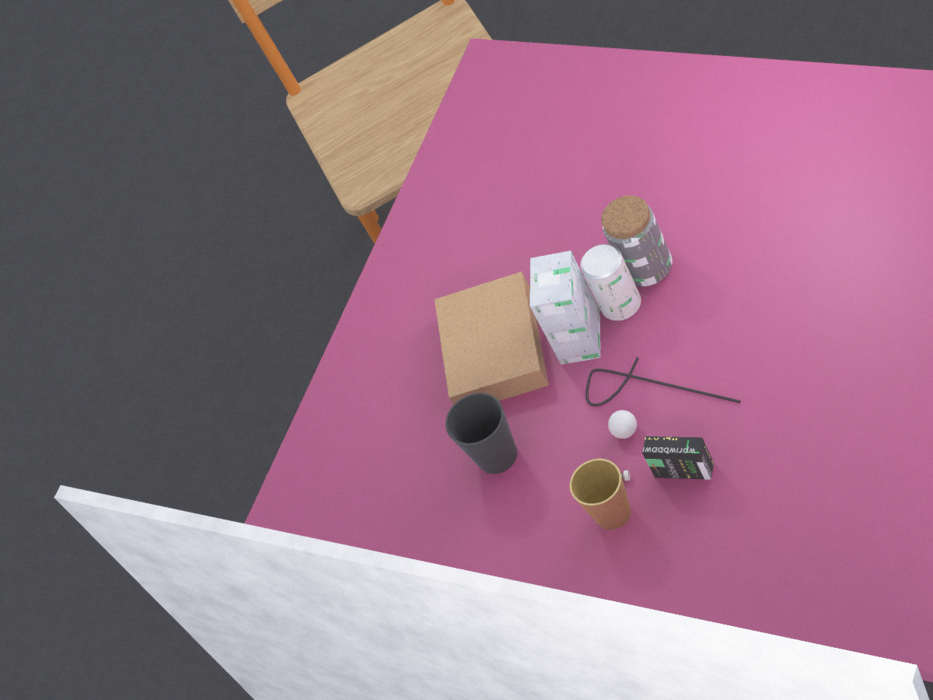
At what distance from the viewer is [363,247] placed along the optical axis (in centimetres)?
458.9

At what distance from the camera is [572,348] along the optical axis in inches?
121.96

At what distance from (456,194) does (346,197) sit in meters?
0.680

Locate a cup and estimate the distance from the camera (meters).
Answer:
[482, 432], 3.076 meters

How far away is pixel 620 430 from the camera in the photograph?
9.807 ft

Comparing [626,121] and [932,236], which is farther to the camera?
[626,121]

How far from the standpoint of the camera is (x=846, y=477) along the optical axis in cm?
285.7

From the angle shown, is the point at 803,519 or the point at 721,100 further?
the point at 721,100

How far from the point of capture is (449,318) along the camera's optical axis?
3200 mm

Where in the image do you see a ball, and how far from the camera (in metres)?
(622, 424), 2.987 metres

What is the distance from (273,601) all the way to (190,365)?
182.7 cm

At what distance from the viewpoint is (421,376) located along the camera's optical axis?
3214 mm

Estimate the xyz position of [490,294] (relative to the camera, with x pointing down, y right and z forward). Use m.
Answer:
(-0.089, 0.039, 3.199)

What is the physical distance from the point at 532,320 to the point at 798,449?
491 mm

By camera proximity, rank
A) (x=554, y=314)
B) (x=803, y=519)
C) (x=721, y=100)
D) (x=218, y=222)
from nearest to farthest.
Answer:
1. (x=803, y=519)
2. (x=554, y=314)
3. (x=721, y=100)
4. (x=218, y=222)

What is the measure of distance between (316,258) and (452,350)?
59.32 inches

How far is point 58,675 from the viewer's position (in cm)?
420.4

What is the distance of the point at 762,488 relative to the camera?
289.3 cm

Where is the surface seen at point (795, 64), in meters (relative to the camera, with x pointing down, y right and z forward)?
(-0.471, 0.544, 3.317)
